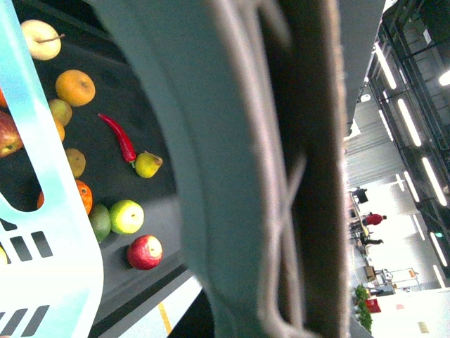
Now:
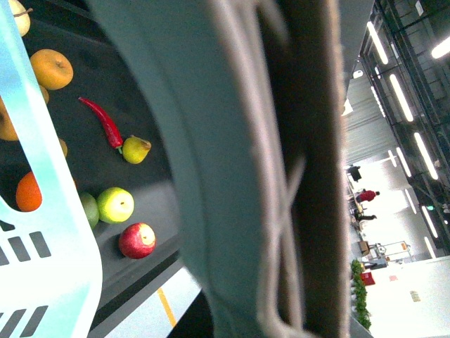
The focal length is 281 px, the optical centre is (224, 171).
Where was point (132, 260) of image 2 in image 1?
[139, 271]
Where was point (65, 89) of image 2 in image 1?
[86, 105]
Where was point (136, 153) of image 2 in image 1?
[147, 167]
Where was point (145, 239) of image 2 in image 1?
[152, 251]
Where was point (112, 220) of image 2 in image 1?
[122, 231]
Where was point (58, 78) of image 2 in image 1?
[81, 96]
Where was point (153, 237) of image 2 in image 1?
[160, 250]
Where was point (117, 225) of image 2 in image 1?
[127, 236]
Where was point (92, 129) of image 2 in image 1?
[109, 144]
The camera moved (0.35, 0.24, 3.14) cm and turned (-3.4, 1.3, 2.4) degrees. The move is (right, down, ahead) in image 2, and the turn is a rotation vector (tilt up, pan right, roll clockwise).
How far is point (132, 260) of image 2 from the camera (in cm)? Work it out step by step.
Same point in image 1: (139, 271)
Lens distortion: small
Without the rotation = (139, 271) rotated by (3.4, -1.3, -2.4) degrees = (138, 257)
Disparity in x = 138 - 132 = 6 px, too small to triangulate
Depth by eye ~ 65.9 cm
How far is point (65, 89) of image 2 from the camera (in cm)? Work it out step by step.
Same point in image 1: (86, 105)
Lens distortion: small
Without the rotation = (86, 105) rotated by (3.4, -1.3, -2.4) degrees = (73, 92)
Disparity in x = 73 - 65 = 8 px, too small to triangulate
Depth by eye ~ 65.7 cm
